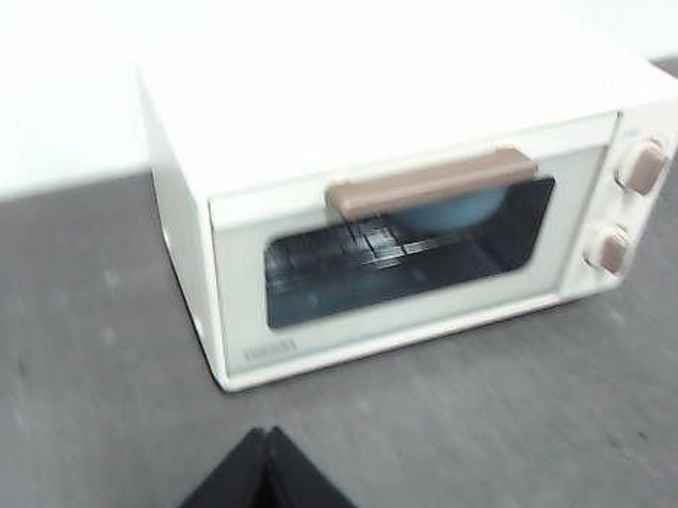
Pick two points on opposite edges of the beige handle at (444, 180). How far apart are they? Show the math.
Actual size ~ 13.1 cm
Edges: (329, 205), (533, 161)
Size in pixels = sqrt((533 - 329)**2 + (205 - 161)**2) = 209 px
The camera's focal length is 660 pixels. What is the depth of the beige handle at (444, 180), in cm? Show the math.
Depth = focal length * actual size / size in pixels = 660 * 13.1 / 209 = 41.4 cm
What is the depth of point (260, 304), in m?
0.459
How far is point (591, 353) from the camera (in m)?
0.551
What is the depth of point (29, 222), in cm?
70.9
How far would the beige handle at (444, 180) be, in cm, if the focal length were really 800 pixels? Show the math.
Depth = focal length * actual size / size in pixels = 800 * 13.1 / 209 = 50.1 cm
